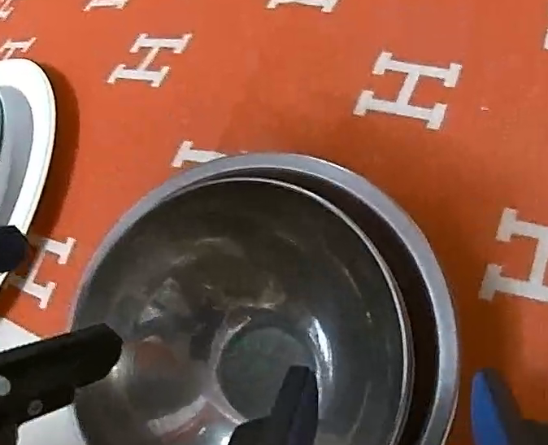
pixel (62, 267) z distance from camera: 272 mm
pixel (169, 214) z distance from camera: 182 mm
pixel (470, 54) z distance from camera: 248 mm
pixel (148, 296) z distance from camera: 178 mm
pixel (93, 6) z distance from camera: 371 mm
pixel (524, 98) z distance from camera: 228 mm
